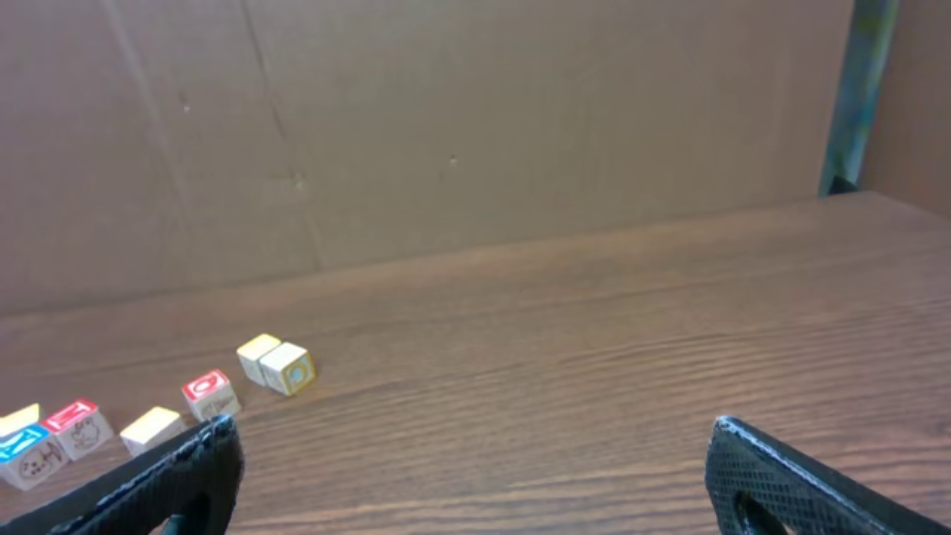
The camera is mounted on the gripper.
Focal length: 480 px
With 11 in more along my pointing direction, would I still be short of the white block at (78,424)?
Answer: Nope
Robot, is the pale block at (289,369) under 30 in from your finger tips?
Answer: Yep
Which way to the white block at (78,424) from the tool tip, left or right?
Answer: Left
